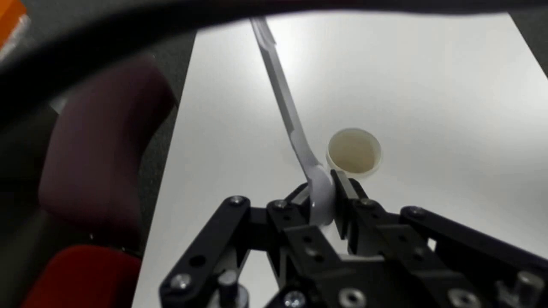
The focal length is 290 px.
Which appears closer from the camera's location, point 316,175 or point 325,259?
point 325,259

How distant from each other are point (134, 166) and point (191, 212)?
0.317 m

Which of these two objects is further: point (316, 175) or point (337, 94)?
point (337, 94)

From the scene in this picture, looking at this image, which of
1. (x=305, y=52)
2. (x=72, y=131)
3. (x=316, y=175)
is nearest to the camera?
(x=316, y=175)

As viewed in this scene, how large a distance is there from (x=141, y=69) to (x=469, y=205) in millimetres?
755

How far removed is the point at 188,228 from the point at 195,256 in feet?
1.334

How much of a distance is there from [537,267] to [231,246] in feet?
0.319

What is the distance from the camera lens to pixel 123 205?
0.631 metres

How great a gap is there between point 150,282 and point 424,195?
451mm

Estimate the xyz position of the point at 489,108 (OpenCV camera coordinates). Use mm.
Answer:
(423, -88, 564)

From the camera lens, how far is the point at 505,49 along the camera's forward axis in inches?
25.13

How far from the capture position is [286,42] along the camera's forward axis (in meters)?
0.683

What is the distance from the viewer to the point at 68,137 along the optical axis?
55.7 cm

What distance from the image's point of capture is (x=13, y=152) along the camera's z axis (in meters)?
0.757

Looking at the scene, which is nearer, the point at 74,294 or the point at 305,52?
the point at 74,294

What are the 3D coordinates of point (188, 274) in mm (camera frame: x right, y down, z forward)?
(-24, 35, 85)

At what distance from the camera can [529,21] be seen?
174.1 cm

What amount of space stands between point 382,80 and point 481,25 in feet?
0.984

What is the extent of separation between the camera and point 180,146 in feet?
1.820

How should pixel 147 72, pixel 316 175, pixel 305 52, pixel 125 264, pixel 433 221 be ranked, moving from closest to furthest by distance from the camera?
pixel 433 221 → pixel 316 175 → pixel 125 264 → pixel 305 52 → pixel 147 72

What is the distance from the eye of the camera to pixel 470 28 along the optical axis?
0.678m

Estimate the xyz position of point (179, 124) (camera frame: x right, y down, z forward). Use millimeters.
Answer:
(-180, -58, 582)

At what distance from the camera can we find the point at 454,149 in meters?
0.522
